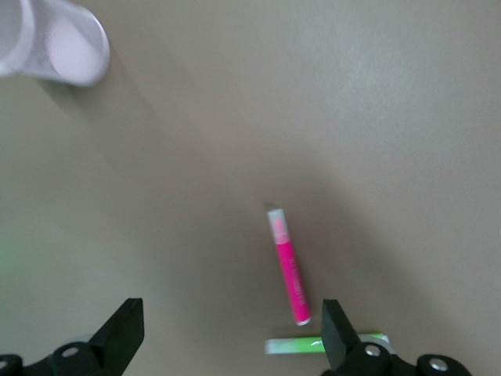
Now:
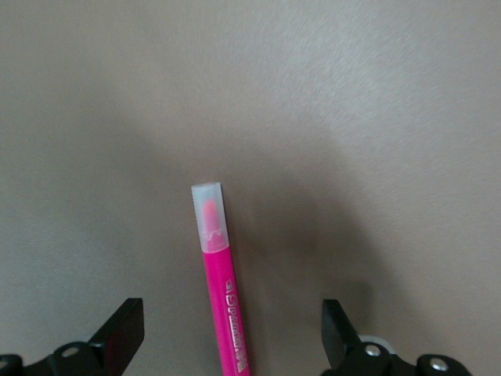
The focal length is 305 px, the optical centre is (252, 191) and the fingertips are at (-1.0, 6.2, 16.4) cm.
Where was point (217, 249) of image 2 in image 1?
[283, 242]
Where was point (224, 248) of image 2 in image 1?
[287, 241]
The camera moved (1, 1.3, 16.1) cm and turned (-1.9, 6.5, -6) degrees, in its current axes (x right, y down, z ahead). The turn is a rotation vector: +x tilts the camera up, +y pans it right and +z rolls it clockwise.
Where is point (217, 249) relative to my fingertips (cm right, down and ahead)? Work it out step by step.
Match in image 1: (283, 242)
Lens distortion: small
Without the rotation = (283, 242) rotated by (1.9, -6.5, 6) degrees = (243, 233)
Shift in x = 243 - 217 = 26 px
Pixels from centre = 243 - 252 = -9 px
Depth = (focal length * move right - pixels from centre * move ahead) / shift = (305 * 1 - (-9) * 16.1) / 26 = (305 - (-144.9)) / 26 = 449.9 / 26 = 17.3 cm
Right of the camera = (x - centre x) * depth / focal length = (217 - 252) * 17.3 / 305 = -2.0 cm
Down from the camera = (y - centre y) * depth / focal length = (249 - 191) * 17.3 / 305 = 3.3 cm
From the fingertips = (right, down, depth) - fingertips = (-2.0, 3.3, 17.3) - (-1.0, 6.2, 16.4) = (-1.0, -2.9, 0.9) cm
Is that point where the fingertips would close? no
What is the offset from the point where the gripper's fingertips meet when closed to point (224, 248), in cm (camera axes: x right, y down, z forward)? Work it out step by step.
Match in image 1: (287, 241)
Lens distortion: small
Without the rotation = (287, 241) rotated by (1.9, -6.5, 6) degrees = (247, 232)
Shift in x = 247 - 224 = 23 px
Pixels from centre = 247 - 252 = -5 px
Depth = (focal length * move right - pixels from centre * move ahead) / shift = (305 * 1 - (-5) * 16.1) / 23 = (305 - (-80.5)) / 23 = 385.5 / 23 = 16.8 cm
Right of the camera = (x - centre x) * depth / focal length = (224 - 252) * 16.8 / 305 = -1.5 cm
Down from the camera = (y - centre y) * depth / focal length = (248 - 191) * 16.8 / 305 = 3.1 cm
From the fingertips = (right, down, depth) - fingertips = (-1.5, 3.1, 16.8) - (-1.0, 6.2, 16.4) = (-0.5, -3.1, 0.4) cm
Is that point where the fingertips would close? no
